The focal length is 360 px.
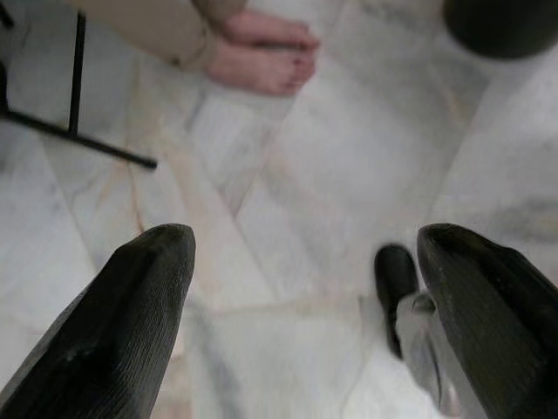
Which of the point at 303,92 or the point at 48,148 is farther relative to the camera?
the point at 48,148

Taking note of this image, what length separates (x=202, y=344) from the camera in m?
0.68

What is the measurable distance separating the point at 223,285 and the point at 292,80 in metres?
0.43

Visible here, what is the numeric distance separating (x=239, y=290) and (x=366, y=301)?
0.779 feet

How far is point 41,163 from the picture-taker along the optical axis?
855mm

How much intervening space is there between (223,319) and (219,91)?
1.574 feet

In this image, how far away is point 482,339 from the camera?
7.2cm

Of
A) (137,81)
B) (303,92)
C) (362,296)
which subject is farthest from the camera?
(137,81)

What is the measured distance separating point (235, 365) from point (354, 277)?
274 millimetres

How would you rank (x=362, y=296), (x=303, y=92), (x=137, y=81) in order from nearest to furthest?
1. (x=362, y=296)
2. (x=303, y=92)
3. (x=137, y=81)

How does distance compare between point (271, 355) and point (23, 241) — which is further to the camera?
point (23, 241)

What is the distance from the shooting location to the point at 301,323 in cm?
64.7

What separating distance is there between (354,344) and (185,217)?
1.344ft

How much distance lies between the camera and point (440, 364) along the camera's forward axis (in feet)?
0.94

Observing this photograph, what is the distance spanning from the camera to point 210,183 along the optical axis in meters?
0.74

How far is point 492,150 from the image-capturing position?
640 millimetres

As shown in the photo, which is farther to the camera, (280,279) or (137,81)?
(137,81)

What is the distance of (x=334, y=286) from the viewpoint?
2.119 ft

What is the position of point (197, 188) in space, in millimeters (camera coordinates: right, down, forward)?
(-174, -43, 742)

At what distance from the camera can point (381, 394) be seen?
0.60 m

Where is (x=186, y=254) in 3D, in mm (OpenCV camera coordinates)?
(-26, 13, 97)

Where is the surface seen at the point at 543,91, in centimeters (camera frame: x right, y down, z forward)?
(48.5, -21.7, 65.2)

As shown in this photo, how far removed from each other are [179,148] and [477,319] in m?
0.76
